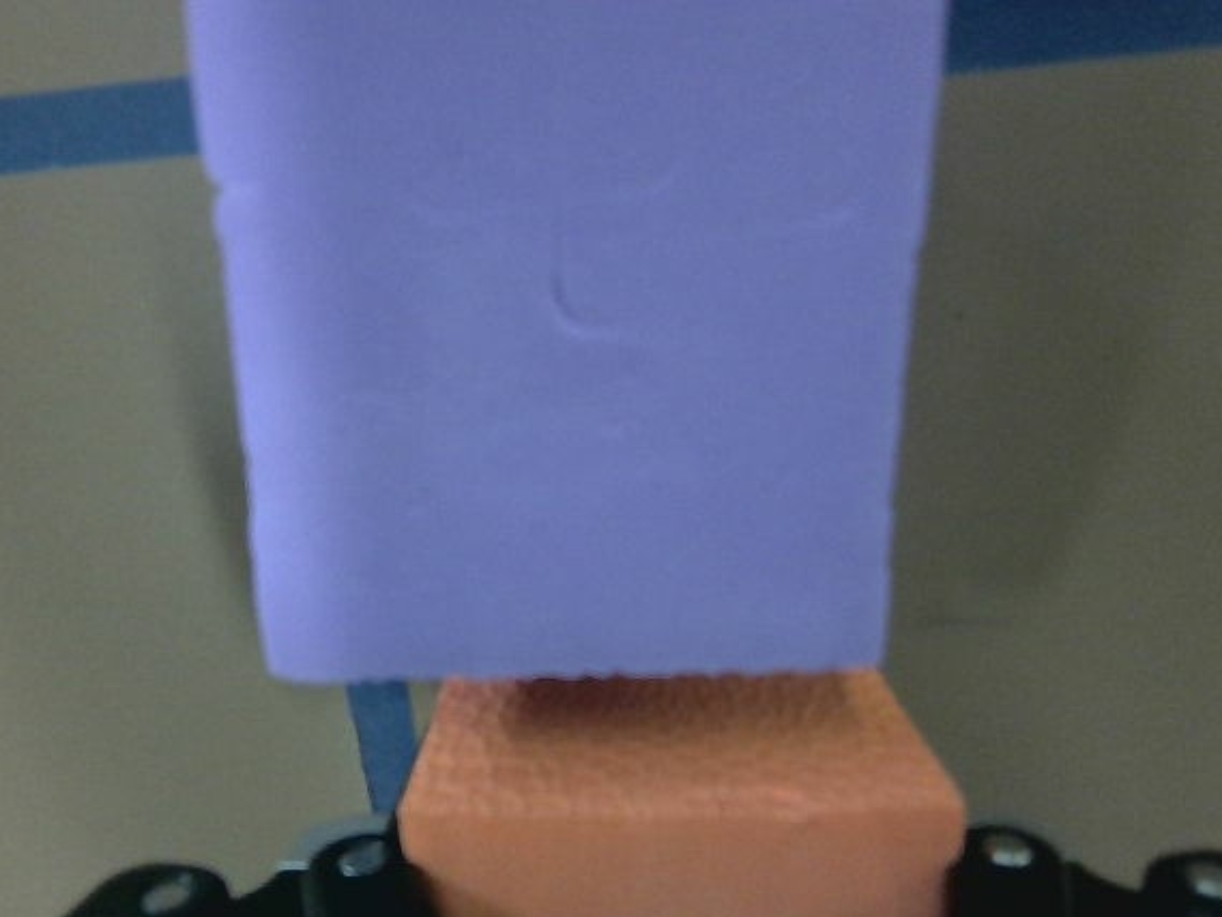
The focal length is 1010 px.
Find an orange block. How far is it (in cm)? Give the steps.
Position in the image: (684, 827)
Edges: (406, 851), (958, 851)
Span in pixels = 958 - 406 = 552 px
Physical span ≈ 5.5 cm
Distance from the camera = focal length · physical span / span in pixels = 1010 · 5.5 / 552 = 10.1 cm
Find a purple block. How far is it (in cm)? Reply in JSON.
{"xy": [568, 325], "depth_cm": 8.4}
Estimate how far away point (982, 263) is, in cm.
14.3
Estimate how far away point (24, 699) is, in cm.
16.8
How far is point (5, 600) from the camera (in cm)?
16.2
